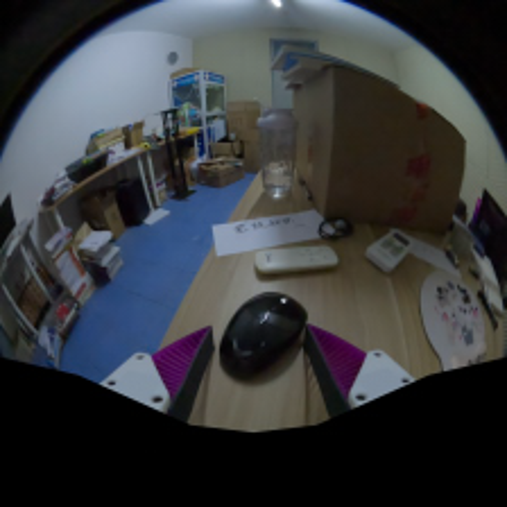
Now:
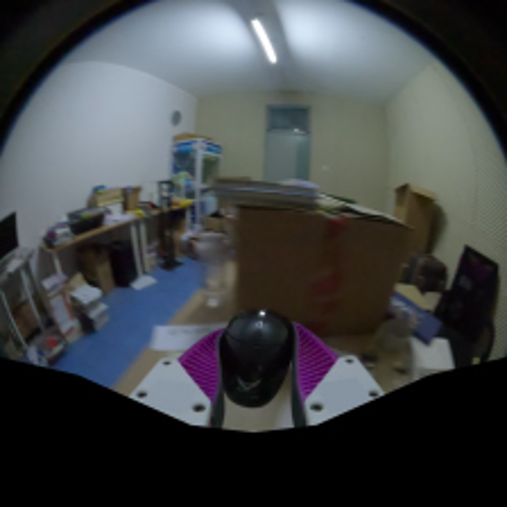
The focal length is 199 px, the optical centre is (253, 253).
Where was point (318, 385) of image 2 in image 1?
on the gripper
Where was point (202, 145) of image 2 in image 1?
[204, 76]
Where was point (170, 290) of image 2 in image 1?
[187, 219]
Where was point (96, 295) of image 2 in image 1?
[105, 239]
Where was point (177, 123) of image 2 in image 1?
[174, 62]
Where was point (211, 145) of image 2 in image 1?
[213, 76]
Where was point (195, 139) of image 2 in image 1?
[196, 71]
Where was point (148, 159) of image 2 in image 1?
[147, 97]
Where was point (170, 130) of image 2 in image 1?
[168, 68]
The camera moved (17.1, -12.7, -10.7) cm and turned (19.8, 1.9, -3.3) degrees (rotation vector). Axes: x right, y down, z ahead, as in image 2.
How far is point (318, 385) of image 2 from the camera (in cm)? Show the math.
Match in image 1: it moves with the camera, so can't triangulate
Estimated depth ~ 7.6 cm
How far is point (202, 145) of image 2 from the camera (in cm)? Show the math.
Match in image 1: (204, 76)
Lens distortion: too large to triangulate
Estimated depth ~ 305.2 cm
